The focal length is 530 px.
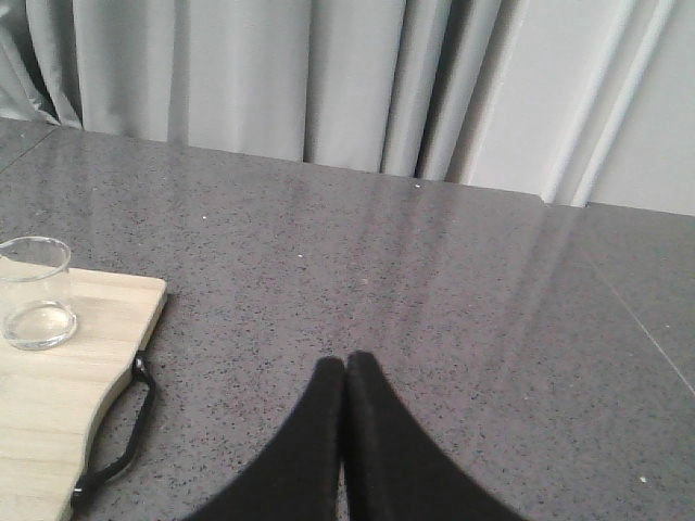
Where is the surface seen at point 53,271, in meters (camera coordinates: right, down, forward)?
(-0.184, 0.014, 0.331)

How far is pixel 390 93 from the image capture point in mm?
703

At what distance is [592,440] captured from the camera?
394 millimetres

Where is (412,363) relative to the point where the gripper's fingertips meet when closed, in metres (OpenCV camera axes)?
(0.048, 0.061, 0.314)

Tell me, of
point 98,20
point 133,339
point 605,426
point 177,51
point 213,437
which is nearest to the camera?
point 213,437

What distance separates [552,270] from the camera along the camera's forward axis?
604mm

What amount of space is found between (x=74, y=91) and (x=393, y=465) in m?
0.75

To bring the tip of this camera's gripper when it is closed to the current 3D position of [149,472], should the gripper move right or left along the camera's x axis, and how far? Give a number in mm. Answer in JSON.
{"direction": "left", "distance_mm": 118}

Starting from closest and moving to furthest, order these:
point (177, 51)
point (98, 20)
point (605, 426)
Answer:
point (605, 426), point (98, 20), point (177, 51)

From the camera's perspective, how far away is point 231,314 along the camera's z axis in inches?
17.46

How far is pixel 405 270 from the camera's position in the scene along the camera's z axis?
55.0cm

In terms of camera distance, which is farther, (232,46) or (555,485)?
(232,46)

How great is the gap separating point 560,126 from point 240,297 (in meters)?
0.52

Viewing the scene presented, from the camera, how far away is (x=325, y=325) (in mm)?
452

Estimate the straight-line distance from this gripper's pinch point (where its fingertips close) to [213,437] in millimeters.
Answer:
255

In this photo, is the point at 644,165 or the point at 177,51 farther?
the point at 644,165

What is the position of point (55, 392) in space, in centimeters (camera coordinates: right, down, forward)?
(-18.0, 8.7, 32.6)

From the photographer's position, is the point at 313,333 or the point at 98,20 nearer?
the point at 313,333

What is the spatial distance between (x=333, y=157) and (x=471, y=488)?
0.71 m

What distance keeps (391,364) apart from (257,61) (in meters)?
0.43

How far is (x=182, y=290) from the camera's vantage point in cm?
45.9

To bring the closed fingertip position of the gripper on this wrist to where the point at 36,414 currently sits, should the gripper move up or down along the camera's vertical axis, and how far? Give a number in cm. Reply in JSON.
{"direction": "down", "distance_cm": 6.4}

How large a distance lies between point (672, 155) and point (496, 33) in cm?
32.4

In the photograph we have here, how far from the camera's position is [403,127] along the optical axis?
0.72 meters

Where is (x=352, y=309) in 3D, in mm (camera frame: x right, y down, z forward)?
(1, 55, 478)

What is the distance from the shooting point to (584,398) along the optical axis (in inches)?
16.97

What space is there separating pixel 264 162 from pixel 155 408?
432mm
